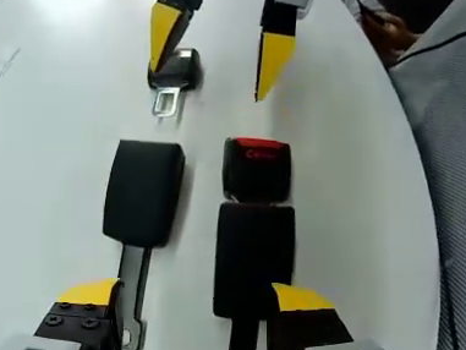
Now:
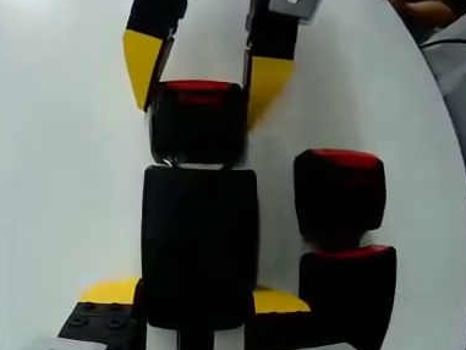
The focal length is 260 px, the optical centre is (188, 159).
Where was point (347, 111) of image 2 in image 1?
[283, 122]
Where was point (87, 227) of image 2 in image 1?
[84, 179]
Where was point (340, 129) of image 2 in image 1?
[272, 134]
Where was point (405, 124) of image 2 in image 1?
[345, 134]
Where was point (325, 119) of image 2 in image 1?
[260, 126]
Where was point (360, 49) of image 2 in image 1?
[312, 77]
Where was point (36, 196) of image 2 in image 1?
[58, 160]
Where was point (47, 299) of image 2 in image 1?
[47, 222]
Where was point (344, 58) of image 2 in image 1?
[293, 84]
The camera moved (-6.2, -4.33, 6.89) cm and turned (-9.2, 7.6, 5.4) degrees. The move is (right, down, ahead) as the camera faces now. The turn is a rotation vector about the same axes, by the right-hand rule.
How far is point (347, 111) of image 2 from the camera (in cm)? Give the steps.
Same point in image 1: (283, 122)
Lens distortion: too large to triangulate
Estimated depth ~ 15.8 cm
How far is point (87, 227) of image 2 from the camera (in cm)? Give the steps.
Same point in image 1: (84, 179)
Lens distortion: too large to triangulate
Estimated depth ~ 13.1 cm
